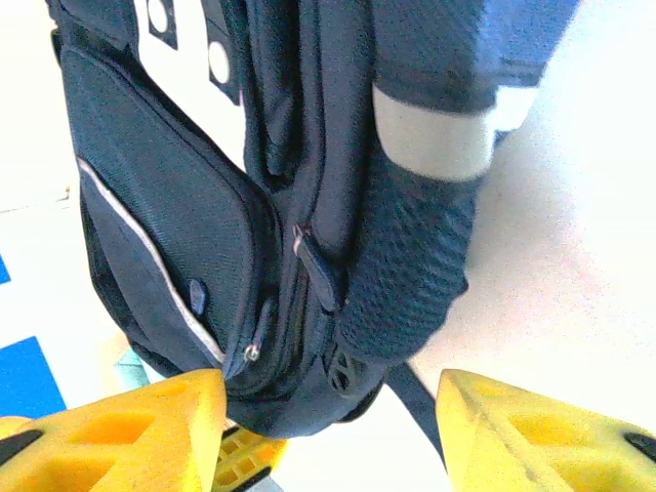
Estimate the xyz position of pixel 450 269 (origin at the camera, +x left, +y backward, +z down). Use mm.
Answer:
(-34, -107, 7)

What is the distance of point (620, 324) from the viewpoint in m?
0.138

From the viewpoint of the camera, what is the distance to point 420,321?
0.116 m

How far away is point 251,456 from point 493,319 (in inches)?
6.47

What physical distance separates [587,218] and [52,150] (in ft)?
2.482

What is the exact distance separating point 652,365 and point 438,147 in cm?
11.5

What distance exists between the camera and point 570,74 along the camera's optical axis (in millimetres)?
126

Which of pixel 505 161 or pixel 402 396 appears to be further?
pixel 402 396

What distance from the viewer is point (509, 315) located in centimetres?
16.8

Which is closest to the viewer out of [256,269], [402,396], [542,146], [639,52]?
[639,52]

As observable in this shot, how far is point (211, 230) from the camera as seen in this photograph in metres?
0.194

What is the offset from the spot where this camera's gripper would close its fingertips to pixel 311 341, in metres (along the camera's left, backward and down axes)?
(0.007, -0.076, 0.007)

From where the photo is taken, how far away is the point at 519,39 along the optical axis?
0.258ft

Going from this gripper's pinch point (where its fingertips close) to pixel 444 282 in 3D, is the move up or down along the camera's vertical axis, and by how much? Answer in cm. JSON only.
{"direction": "up", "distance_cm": 2.4}

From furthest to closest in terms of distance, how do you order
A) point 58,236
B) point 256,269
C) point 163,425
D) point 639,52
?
point 58,236 > point 256,269 > point 639,52 > point 163,425

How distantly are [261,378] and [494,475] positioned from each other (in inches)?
6.51

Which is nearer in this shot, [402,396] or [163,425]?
[163,425]

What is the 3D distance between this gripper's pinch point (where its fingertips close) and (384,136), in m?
0.063

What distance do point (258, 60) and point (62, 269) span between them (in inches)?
32.23

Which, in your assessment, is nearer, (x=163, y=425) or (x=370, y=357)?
(x=163, y=425)

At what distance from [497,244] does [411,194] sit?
0.258ft

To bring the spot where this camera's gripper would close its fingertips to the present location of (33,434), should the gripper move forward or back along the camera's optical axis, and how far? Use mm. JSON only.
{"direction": "back", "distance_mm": 30}

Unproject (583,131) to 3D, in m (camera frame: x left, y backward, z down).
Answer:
(-0.084, -0.128, -0.036)

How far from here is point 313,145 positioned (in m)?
0.128

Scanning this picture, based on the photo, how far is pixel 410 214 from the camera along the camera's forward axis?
10.3 centimetres

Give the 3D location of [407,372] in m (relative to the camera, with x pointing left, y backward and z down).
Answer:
(-0.046, -0.222, 0.071)

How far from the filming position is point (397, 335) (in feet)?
0.391
